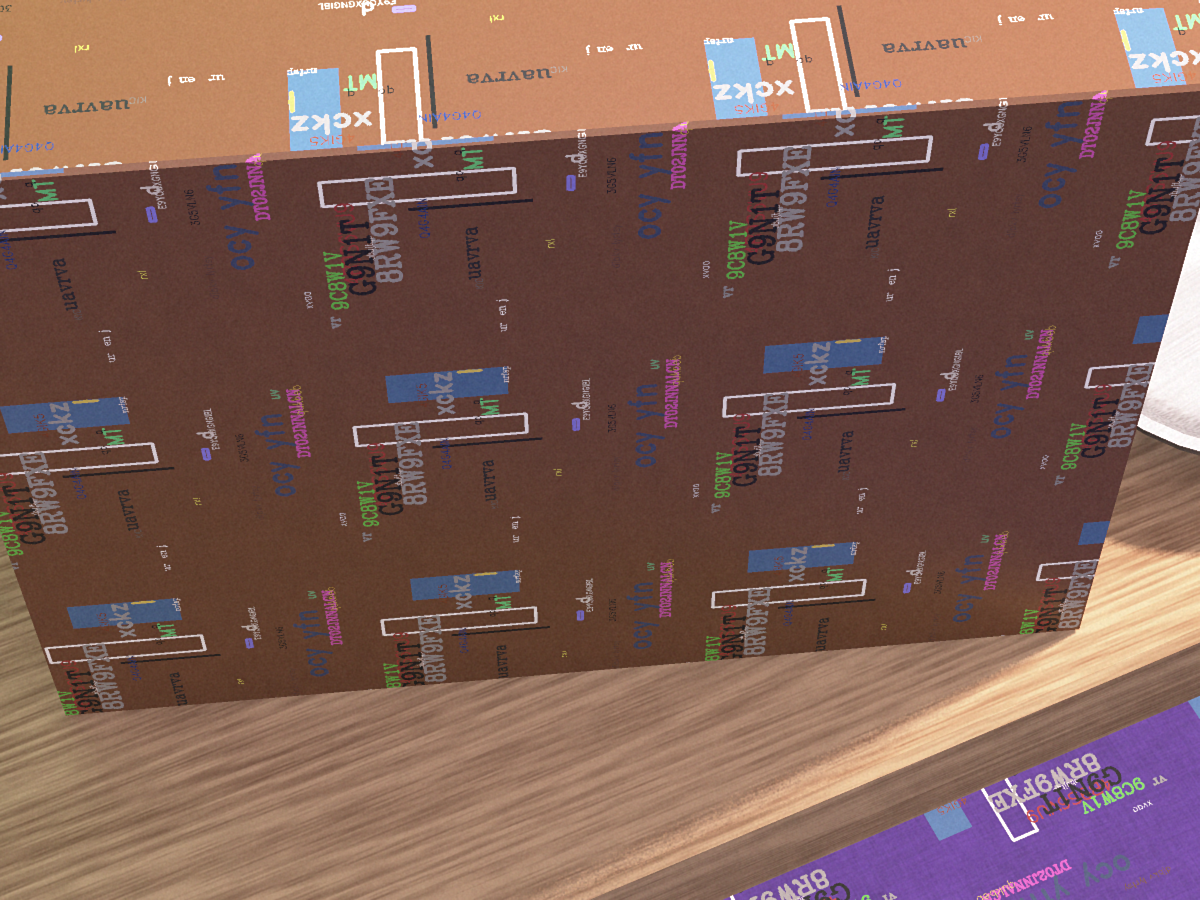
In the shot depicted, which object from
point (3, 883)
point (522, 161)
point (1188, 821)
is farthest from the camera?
point (1188, 821)

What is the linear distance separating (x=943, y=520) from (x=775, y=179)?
10.7 cm

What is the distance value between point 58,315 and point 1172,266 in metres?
0.180

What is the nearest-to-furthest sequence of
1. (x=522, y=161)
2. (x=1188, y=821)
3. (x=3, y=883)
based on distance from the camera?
(x=522, y=161) < (x=3, y=883) < (x=1188, y=821)

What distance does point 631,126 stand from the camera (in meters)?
0.385

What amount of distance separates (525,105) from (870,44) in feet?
0.176

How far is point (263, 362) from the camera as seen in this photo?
42.3cm

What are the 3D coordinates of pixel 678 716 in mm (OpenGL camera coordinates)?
(15, -52, -510)

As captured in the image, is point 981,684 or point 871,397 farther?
point 981,684

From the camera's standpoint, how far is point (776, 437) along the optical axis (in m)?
0.454

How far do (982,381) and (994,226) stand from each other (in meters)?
0.042

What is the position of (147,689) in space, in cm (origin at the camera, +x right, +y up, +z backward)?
(-8.8, -4.7, -50.4)

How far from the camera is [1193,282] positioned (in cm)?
56.6

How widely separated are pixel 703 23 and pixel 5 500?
14.9cm

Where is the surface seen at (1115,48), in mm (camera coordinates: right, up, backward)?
(78, 61, -393)

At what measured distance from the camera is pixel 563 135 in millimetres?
385

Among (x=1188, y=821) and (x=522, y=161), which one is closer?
(x=522, y=161)

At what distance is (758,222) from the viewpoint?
40.5 centimetres

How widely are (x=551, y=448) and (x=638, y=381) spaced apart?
2.3cm

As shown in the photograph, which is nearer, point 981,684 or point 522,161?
point 522,161

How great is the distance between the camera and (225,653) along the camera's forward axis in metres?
0.496

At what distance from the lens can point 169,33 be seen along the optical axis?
396mm

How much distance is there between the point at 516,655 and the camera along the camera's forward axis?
0.507m
